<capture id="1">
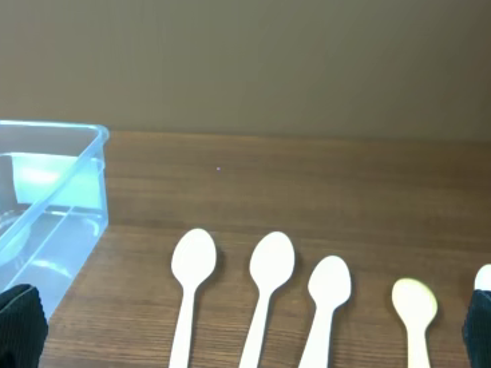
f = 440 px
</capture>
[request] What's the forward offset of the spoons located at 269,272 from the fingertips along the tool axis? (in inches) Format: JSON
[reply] {"answer_in": 8.4}
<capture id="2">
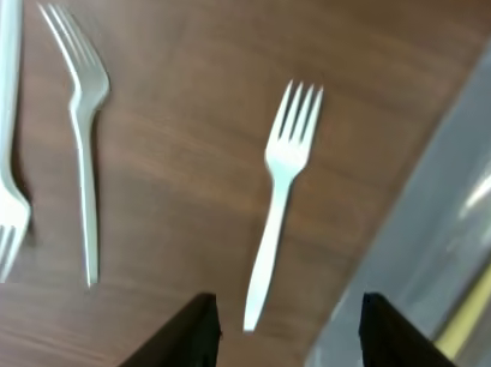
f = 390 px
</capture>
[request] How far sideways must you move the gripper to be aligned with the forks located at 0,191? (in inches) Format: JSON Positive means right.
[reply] {"right_in": -6.9}
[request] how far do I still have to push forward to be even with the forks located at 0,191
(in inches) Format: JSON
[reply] {"answer_in": 5.2}
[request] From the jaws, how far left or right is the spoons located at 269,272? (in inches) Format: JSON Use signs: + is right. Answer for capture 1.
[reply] {"right_in": 0.4}
